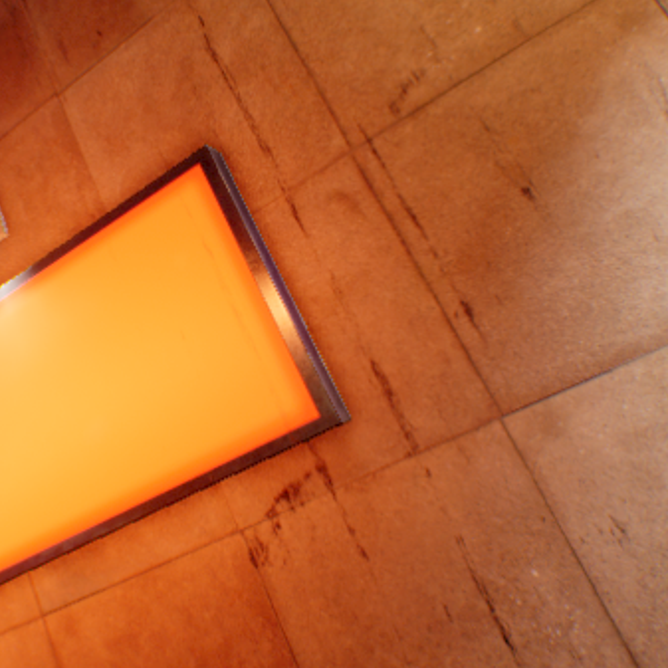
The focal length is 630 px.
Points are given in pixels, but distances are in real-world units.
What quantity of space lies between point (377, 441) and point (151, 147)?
7.12ft

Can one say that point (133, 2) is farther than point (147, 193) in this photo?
Yes

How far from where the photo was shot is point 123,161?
3762 mm

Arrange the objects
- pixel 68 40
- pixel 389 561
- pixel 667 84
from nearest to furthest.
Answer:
1. pixel 667 84
2. pixel 389 561
3. pixel 68 40

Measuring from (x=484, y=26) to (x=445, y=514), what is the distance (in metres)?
2.39

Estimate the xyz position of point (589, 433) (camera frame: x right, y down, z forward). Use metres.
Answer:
(1.10, 0.41, 3.09)

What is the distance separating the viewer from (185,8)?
11.9ft

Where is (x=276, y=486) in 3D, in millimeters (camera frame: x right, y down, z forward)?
(-330, 801, 3498)

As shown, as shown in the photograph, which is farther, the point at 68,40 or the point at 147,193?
the point at 68,40

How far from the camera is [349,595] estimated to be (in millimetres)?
3396

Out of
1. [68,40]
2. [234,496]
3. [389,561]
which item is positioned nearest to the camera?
[389,561]

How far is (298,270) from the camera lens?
3.45m

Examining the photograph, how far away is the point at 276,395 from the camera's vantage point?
3.29 metres

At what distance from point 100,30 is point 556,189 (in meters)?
2.95

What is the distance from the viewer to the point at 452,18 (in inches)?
126

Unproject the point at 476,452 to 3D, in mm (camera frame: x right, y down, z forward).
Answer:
(644, 540, 3220)

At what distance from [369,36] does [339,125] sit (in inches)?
19.7

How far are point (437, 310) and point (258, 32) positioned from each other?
189 centimetres

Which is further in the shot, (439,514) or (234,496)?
(234,496)

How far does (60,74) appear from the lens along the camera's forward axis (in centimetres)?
391

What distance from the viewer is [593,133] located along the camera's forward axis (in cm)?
305

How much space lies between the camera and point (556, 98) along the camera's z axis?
3094mm

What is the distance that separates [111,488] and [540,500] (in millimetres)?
2215
